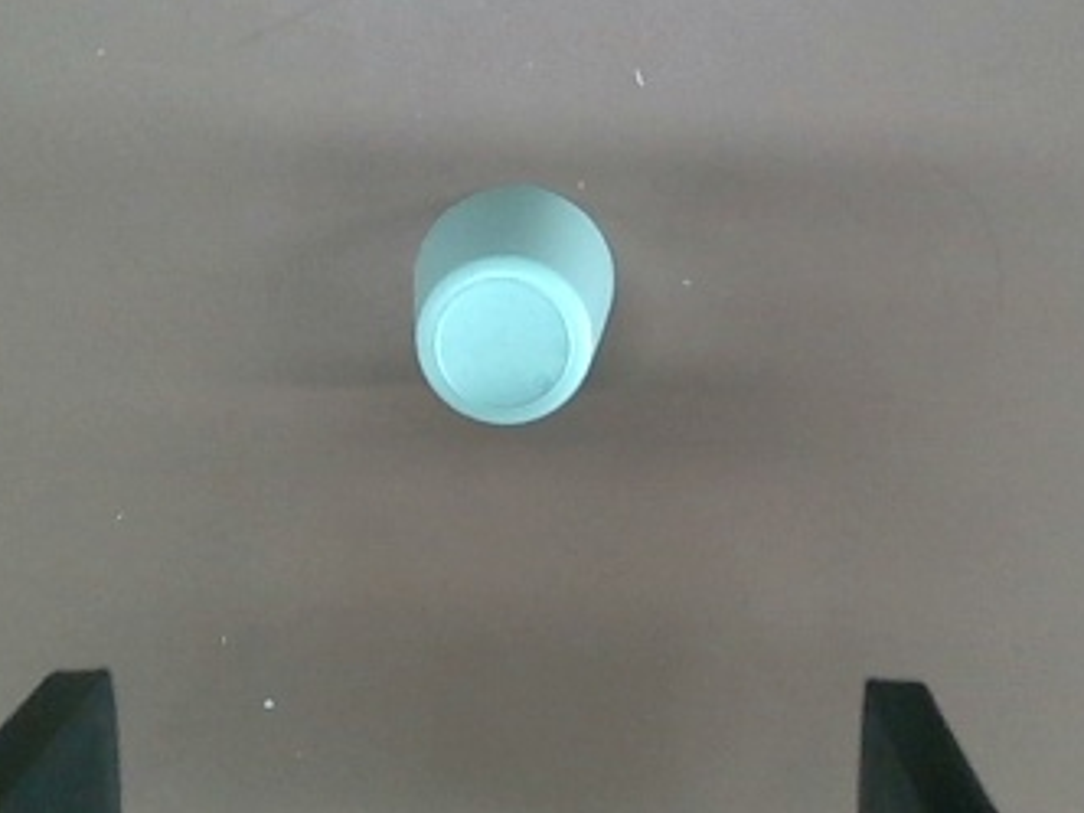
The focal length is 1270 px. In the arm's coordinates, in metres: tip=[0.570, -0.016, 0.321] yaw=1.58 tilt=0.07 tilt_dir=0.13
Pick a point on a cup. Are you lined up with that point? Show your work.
Cup: at (507, 308)
Where the gripper would land: (536, 298)
Offset right in the picture ≈ -0.010 m
Offset up in the picture ≈ -0.004 m
Picture right, in the arm's axes = (cos(yaw), sin(yaw)) = (cos(1.58), sin(1.58)) = (-0.009, 1.000)
Picture up, in the arm's axes = (-sin(yaw), cos(yaw)) = (-1.000, -0.009)
Move = offset right × picture right + offset up × picture up = -0.010 × (-0.009, 1.000) + (-0.004) × (-1.000, -0.009) = (0.004, -0.010) m
New position = tip + move = (0.570, -0.016) + (0.004, -0.010) = (0.574, -0.026) m
Distance to move = √(0.004² + (-0.010)²) = 0.011 m
Lined up (within 0.02 m)? 0.011 < 0.02, so yes
